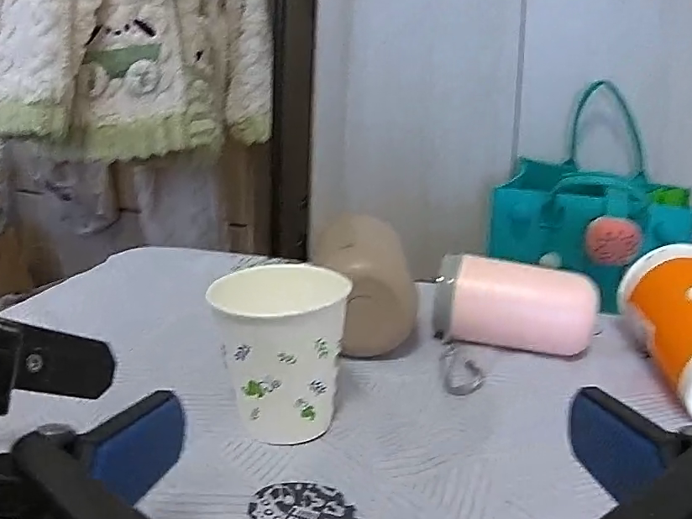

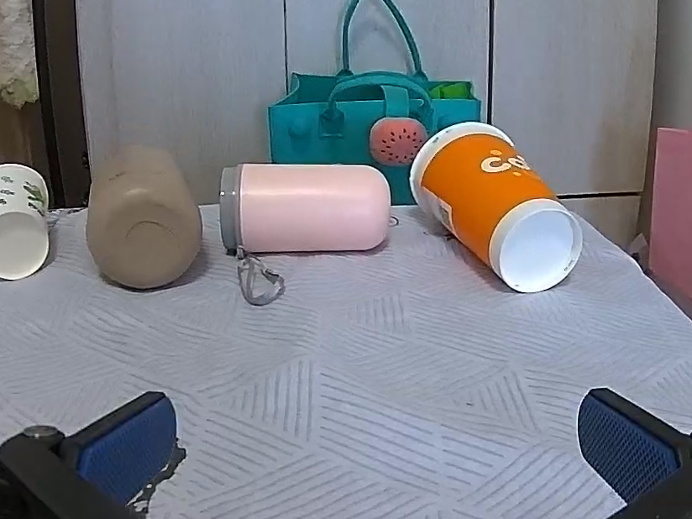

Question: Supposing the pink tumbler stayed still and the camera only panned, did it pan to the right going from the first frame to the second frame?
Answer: yes

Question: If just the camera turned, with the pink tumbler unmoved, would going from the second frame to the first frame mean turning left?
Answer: yes

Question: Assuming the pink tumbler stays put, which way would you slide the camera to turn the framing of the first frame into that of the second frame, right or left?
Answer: right

